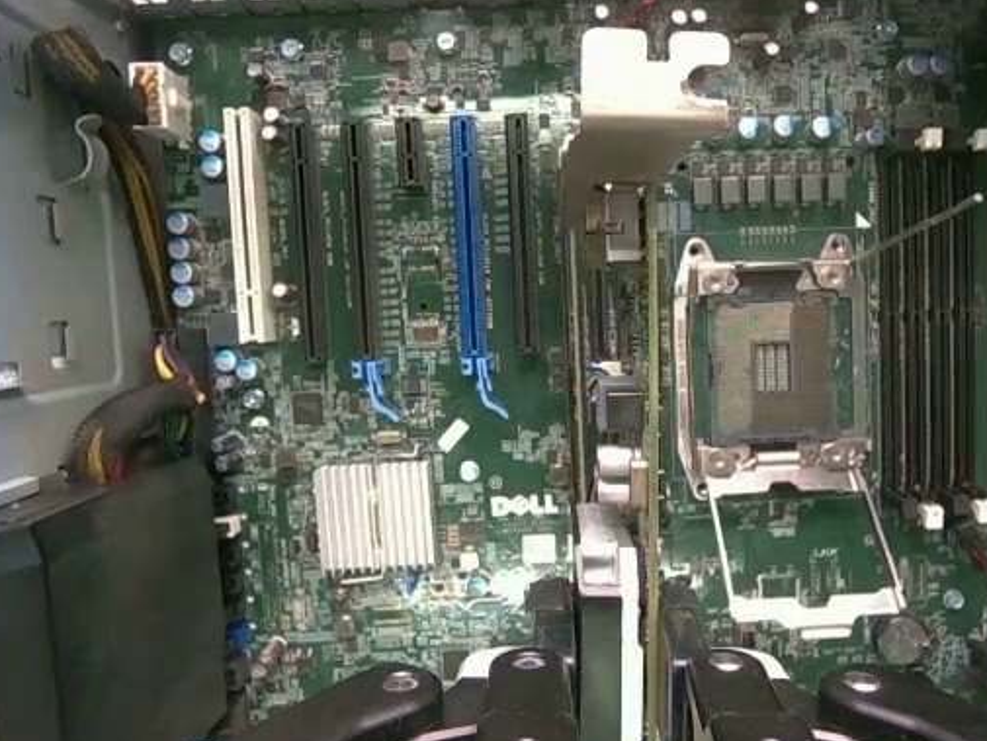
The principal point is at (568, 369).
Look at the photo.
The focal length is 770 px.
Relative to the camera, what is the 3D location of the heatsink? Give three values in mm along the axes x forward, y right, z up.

(297, -74, -57)

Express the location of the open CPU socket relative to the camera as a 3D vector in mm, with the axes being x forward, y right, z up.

(303, 82, 3)

